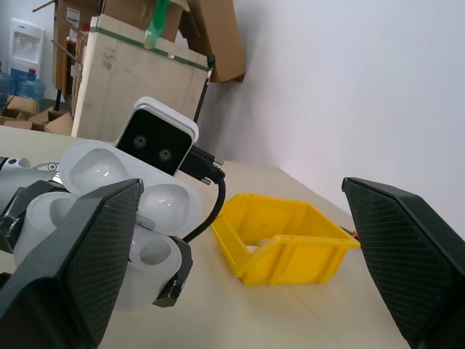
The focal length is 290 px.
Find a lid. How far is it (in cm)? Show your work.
Location: (92, 165)
Opposite edges: (63, 156), (200, 219)
Apparent size = sqrt((200 - 63)^2 + (219 - 156)^2) = 151 px
Physical size ≈ 5.8 cm
Distance from the camera = focal length * physical size / apparent size = 290 * 5.8 / 151 = 11.1 cm
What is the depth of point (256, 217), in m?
0.482
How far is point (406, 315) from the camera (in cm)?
6.8
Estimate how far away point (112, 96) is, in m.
0.949
